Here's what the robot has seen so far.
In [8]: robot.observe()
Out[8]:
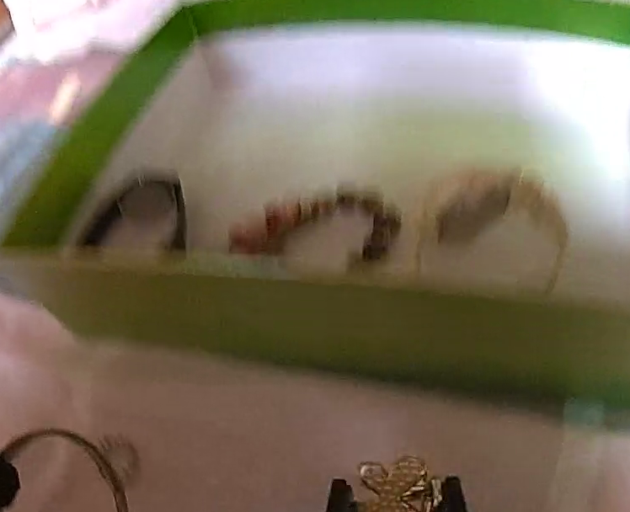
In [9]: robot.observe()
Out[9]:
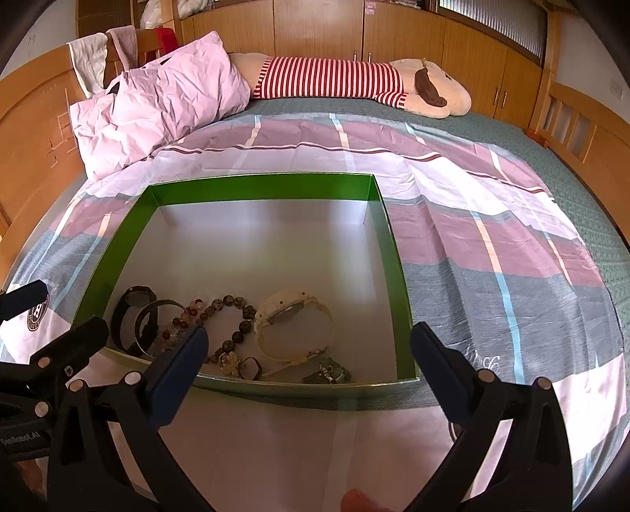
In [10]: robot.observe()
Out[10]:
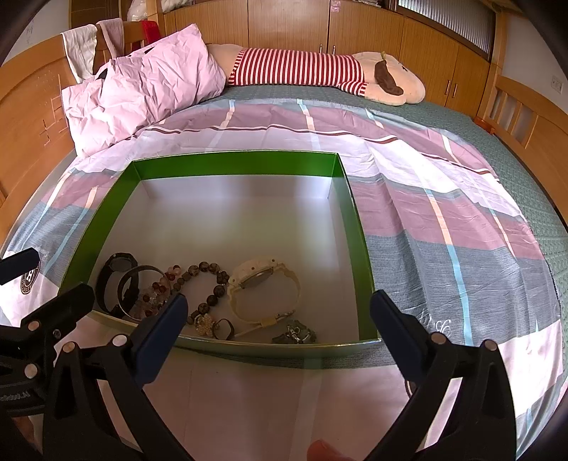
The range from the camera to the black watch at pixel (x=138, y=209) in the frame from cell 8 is 0.268 meters.
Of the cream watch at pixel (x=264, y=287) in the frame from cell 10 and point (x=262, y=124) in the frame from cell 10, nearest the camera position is the cream watch at pixel (x=264, y=287) in the frame from cell 10.
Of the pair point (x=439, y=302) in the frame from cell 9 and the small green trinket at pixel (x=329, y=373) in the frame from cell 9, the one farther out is point (x=439, y=302) in the frame from cell 9.
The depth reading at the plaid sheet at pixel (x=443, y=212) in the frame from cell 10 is 0.284 meters.
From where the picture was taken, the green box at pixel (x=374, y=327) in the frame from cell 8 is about 0.161 meters away.
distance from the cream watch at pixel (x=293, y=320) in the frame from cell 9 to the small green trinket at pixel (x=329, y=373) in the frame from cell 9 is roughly 0.060 meters
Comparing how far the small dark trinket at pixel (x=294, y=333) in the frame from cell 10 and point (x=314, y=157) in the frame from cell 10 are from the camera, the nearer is the small dark trinket at pixel (x=294, y=333) in the frame from cell 10.
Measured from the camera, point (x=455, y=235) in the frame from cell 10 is 0.253 meters away.
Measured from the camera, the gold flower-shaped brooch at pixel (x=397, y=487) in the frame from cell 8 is 0.111 meters away.
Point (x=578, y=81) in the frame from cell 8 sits 0.269 meters from the camera.
